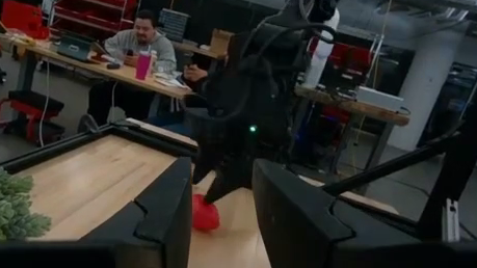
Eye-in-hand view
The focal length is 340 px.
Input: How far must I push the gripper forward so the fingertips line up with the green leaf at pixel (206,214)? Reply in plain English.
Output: The forward distance from the fingertips along the approach axis to the green leaf at pixel (206,214) is 34.2 centimeters.
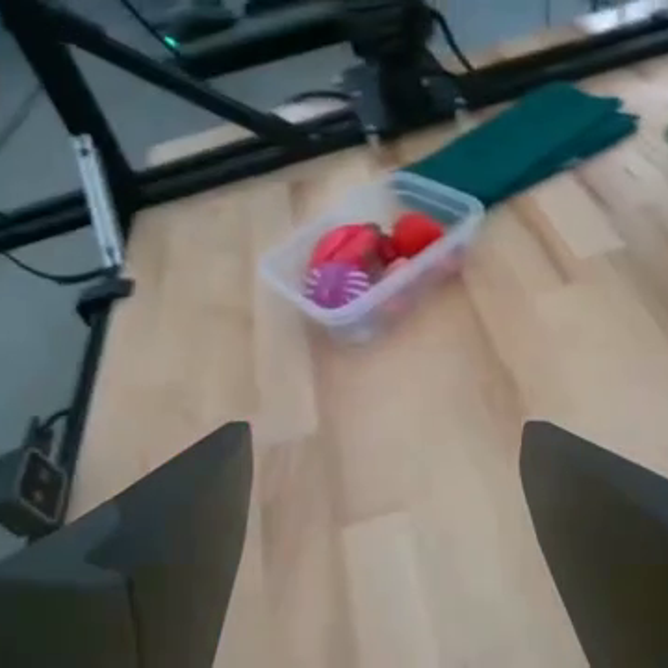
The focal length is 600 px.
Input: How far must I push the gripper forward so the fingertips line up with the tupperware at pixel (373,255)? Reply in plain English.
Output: The forward distance from the fingertips along the approach axis to the tupperware at pixel (373,255) is 40.5 centimeters.
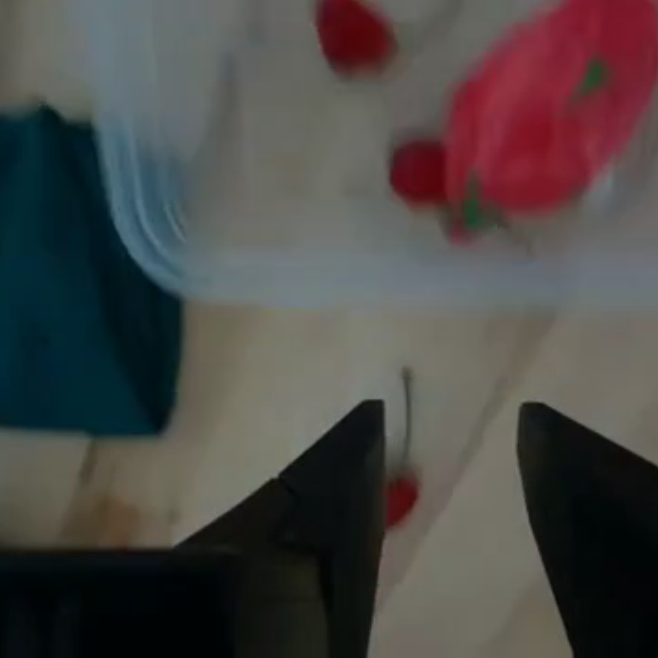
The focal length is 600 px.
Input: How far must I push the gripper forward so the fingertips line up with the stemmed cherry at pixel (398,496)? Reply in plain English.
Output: The forward distance from the fingertips along the approach axis to the stemmed cherry at pixel (398,496) is 9.9 centimeters.
